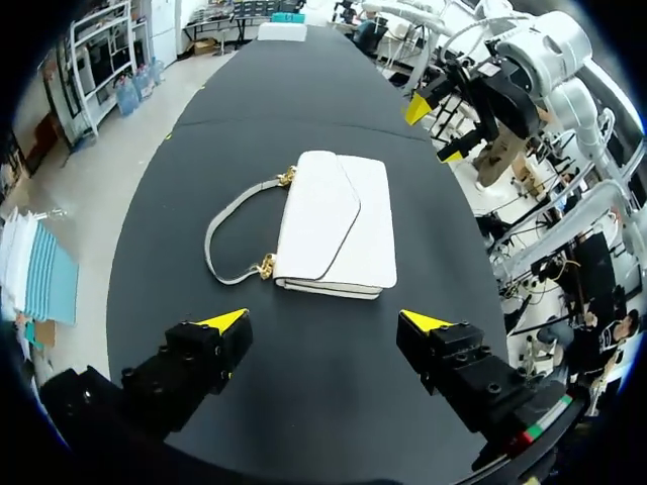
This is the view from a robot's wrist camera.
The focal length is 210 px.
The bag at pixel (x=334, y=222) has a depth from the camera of 25 centimetres.
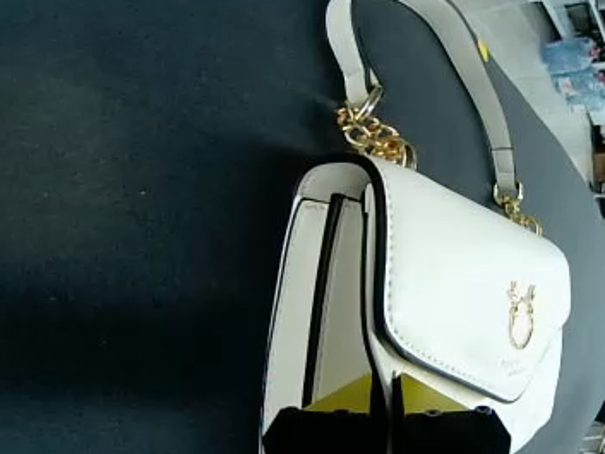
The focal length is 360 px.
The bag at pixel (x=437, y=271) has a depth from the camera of 11 centimetres.
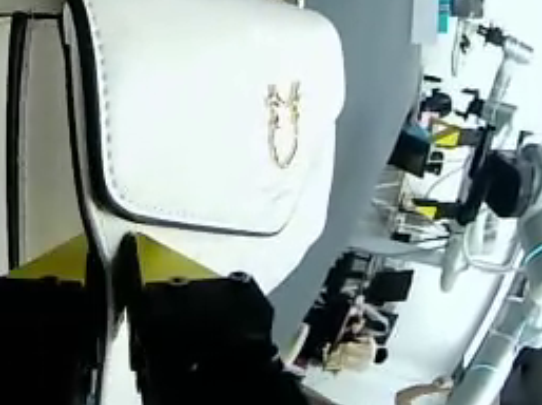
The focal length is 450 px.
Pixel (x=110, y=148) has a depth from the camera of 9 centimetres.
